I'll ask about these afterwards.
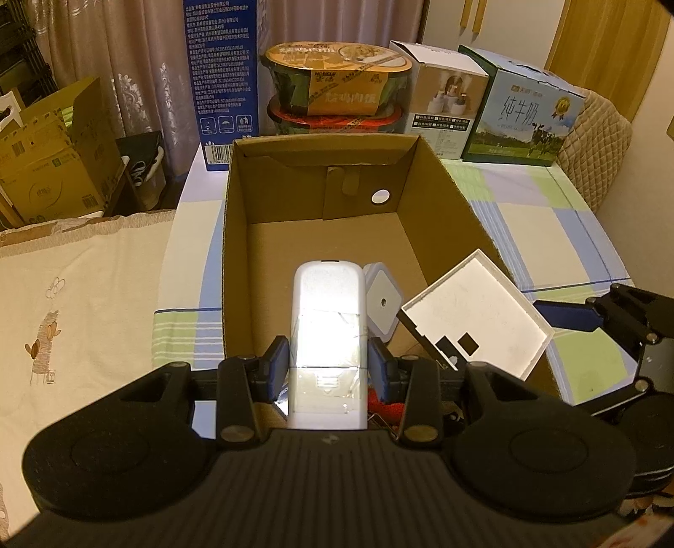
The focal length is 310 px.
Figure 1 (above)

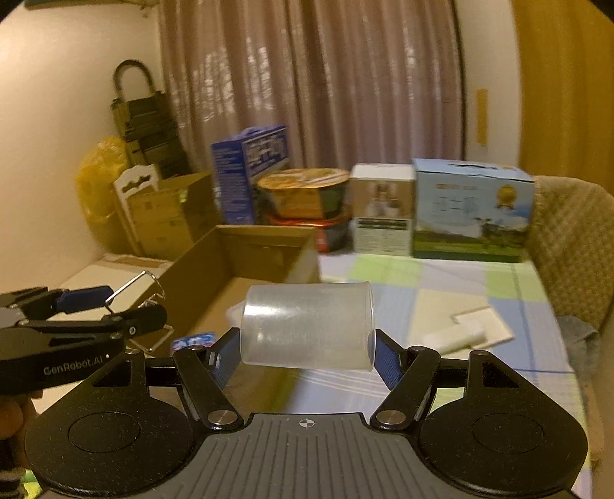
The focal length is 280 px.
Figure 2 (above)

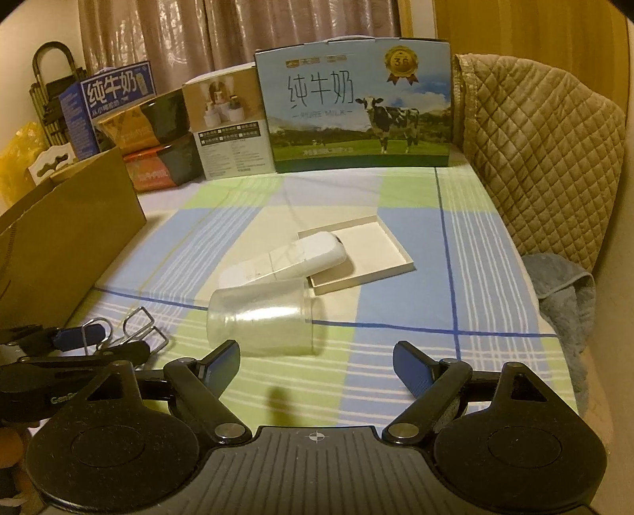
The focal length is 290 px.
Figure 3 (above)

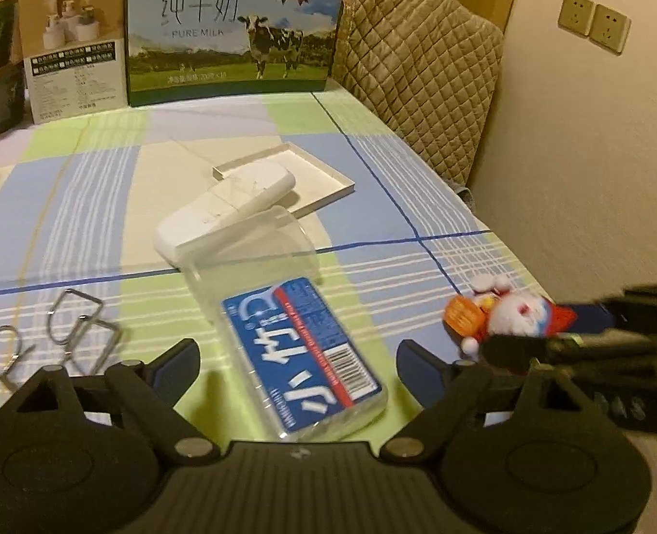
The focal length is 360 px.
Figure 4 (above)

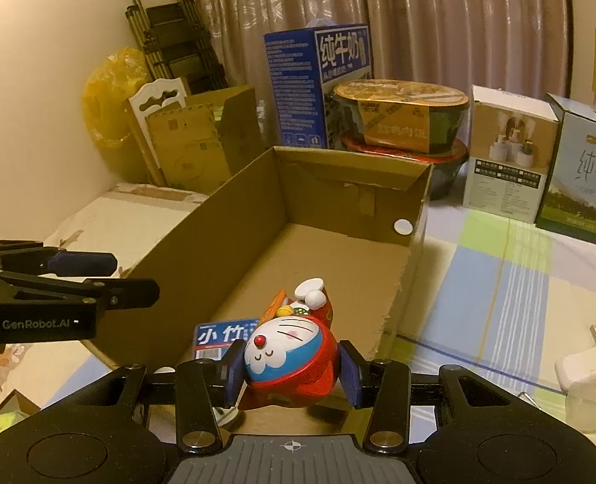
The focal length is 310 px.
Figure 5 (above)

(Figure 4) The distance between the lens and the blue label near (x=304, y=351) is 15.8 cm.
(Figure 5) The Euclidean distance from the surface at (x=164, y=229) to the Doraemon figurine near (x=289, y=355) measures 106.6 cm.
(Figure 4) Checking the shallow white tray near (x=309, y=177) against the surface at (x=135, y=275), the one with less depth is the surface at (x=135, y=275).
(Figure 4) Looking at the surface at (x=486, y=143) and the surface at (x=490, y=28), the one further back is the surface at (x=486, y=143).
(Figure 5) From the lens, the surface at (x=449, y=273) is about 37.3 cm away.
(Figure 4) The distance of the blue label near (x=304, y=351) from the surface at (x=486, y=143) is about 85.2 cm.
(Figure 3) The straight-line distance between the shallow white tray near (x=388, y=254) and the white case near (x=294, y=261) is 8.9 cm.
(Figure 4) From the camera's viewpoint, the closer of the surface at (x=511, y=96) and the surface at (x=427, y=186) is the surface at (x=427, y=186).
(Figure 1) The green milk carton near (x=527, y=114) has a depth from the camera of 44.8 cm.
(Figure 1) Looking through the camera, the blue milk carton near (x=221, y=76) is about 33.1 cm away.
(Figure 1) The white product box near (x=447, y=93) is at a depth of 41.5 cm.
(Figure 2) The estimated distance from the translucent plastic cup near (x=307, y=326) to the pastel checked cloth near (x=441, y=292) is 46.3 cm.
